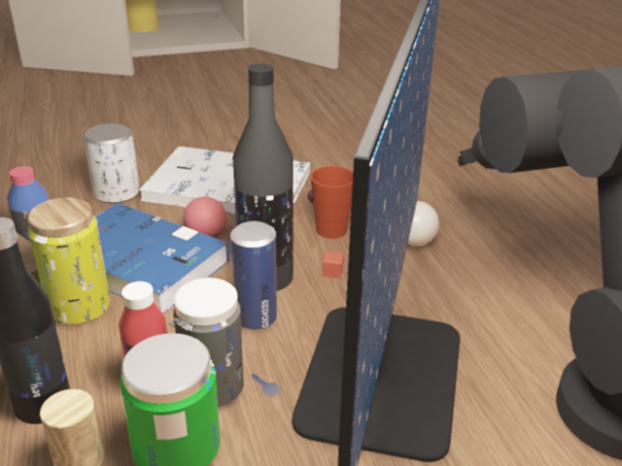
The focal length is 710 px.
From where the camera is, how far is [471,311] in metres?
0.93

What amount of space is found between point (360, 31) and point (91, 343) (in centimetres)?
134.1

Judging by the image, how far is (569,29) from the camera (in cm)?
200.1

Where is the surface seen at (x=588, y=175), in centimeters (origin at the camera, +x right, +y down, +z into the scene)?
(27.1, -5.6, 68.5)

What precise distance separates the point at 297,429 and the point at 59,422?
0.777 feet

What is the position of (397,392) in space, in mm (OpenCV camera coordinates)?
(97, 179, 791)

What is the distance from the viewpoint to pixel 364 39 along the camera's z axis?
1.89 metres

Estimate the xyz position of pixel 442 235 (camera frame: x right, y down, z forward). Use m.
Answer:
(0.202, 0.004, 1.083)

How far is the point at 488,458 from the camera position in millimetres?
727

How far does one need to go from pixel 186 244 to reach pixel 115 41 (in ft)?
2.57

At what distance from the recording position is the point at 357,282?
42.9cm

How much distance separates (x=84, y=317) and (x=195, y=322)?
24.2 centimetres

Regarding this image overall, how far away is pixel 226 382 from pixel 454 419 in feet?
0.82

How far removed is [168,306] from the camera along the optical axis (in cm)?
92.5

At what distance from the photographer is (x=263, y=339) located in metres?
0.88

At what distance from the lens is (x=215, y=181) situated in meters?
1.18

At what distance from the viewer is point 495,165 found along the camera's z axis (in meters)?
0.79

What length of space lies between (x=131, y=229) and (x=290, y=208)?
25.9 cm
